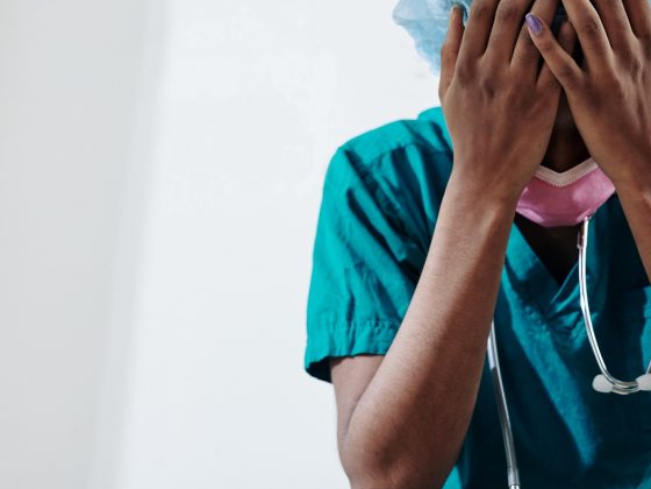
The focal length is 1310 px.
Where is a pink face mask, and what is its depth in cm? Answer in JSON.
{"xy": [565, 195], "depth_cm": 105.3}
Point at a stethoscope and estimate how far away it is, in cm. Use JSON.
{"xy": [603, 382], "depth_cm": 101.8}
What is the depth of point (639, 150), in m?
1.009
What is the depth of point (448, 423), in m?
0.996
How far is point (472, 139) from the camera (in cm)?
102.9
